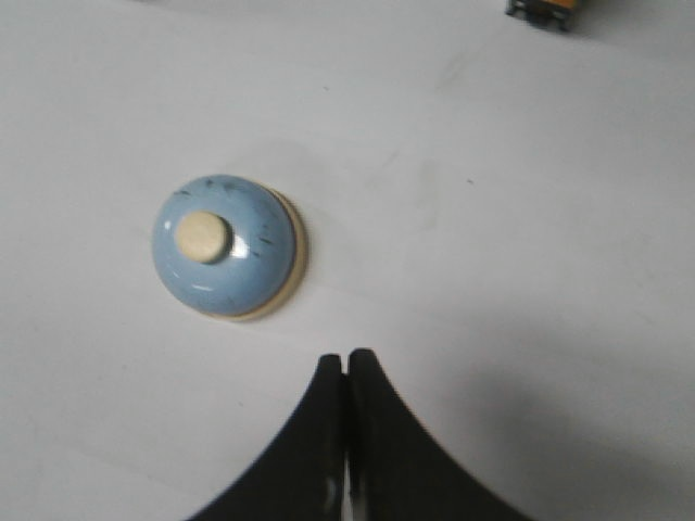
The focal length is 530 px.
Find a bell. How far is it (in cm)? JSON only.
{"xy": [225, 248], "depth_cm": 21.1}
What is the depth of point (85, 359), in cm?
25.1
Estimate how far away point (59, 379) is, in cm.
25.1
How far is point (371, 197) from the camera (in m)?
0.247
